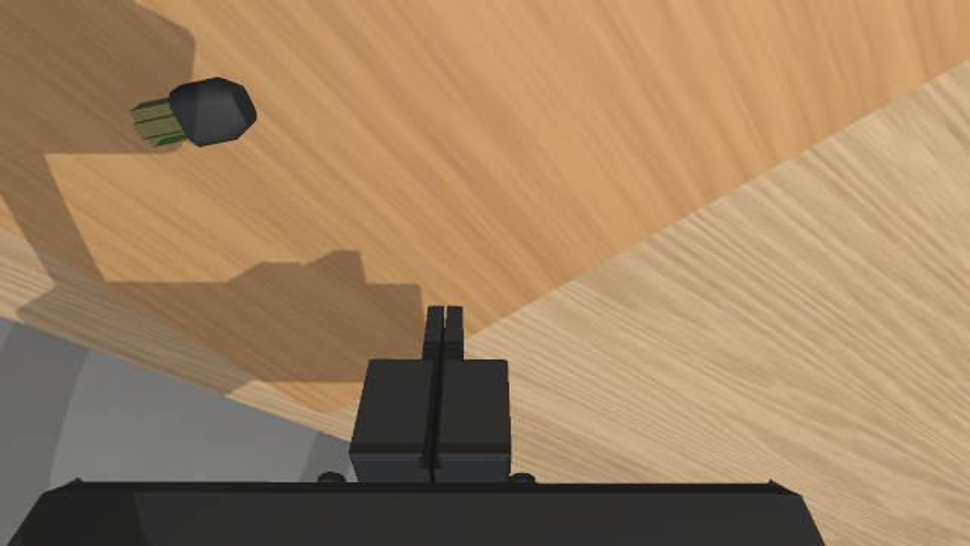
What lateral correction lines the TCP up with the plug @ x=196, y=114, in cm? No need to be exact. 7 cm left to line up with the plug @ x=196, y=114.
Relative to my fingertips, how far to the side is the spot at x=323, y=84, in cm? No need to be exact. My estimate is 4 cm left.
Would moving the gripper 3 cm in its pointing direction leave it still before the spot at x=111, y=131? yes
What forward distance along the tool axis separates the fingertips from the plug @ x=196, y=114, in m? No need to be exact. About 0.05 m, forward only.
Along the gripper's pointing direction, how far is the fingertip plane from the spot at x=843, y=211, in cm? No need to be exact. The spot at x=843, y=211: 6 cm.
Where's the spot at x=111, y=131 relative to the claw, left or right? Easy: left.
